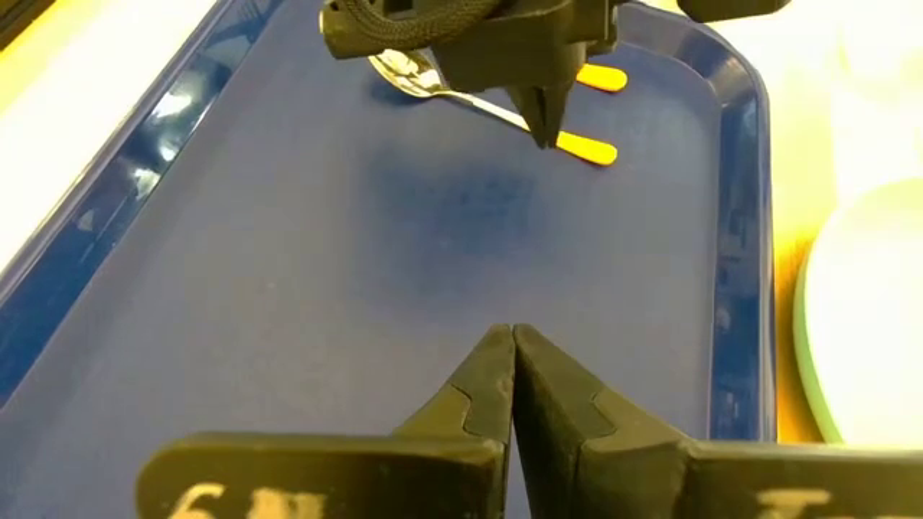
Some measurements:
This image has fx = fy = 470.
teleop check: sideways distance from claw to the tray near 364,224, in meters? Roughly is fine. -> left by 0.07 m
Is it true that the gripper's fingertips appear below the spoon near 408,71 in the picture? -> yes
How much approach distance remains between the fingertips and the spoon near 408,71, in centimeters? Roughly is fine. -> around 22 cm
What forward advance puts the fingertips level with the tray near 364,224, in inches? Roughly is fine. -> around 6 in
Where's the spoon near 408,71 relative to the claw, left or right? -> left
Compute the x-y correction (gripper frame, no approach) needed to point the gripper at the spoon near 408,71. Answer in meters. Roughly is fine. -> left by 0.05 m, up by 0.07 m
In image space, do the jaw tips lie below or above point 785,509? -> above
